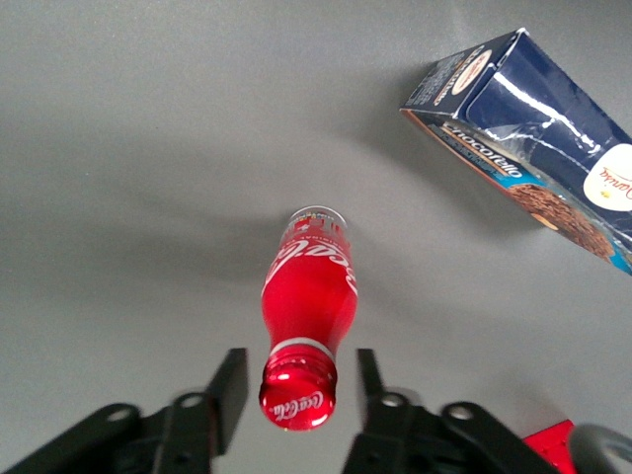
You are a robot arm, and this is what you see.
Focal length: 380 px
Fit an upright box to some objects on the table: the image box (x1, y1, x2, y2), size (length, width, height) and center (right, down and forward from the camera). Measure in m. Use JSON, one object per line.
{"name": "red coca-cola bottle", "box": [260, 206, 357, 431], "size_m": [0.043, 0.039, 0.187], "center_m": [-0.002, 0.020, 0.219]}

